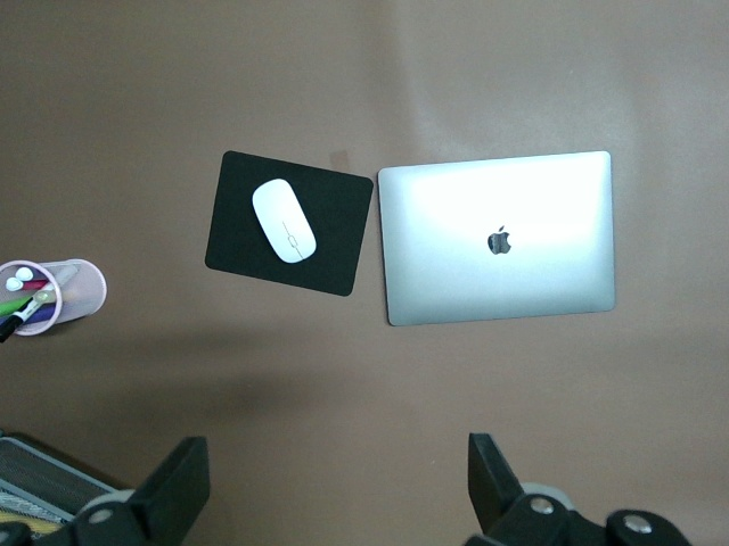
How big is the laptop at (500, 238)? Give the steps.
Actual size ~ 30.2 cm
Edges: (383, 247), (612, 230)
Size in pixels = sqrt((612 - 383)**2 + (247 - 230)**2) = 230 px
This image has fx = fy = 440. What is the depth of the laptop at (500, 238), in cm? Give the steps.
Depth = focal length * actual size / size in pixels = 440 * 30.2 / 230 = 57.8 cm
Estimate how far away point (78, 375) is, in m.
0.628
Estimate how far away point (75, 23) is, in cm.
58.5
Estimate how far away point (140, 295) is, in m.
0.615
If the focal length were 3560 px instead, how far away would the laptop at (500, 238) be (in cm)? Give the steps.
Depth = focal length * actual size / size in pixels = 3560 * 30.2 / 230 = 467.4 cm
